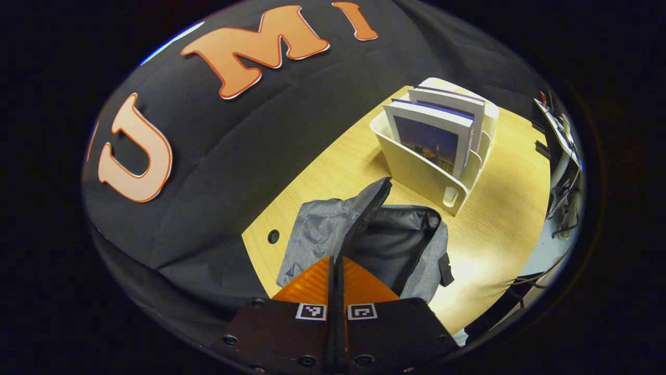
Along the camera's viewing axis, the white-covered book at column 458, row 107 is 201 mm out.
From the look of it, the point at column 464, row 234 is 276 mm from the camera.
Seen from the camera, the point at column 367, row 238 lies at a depth of 373 mm.
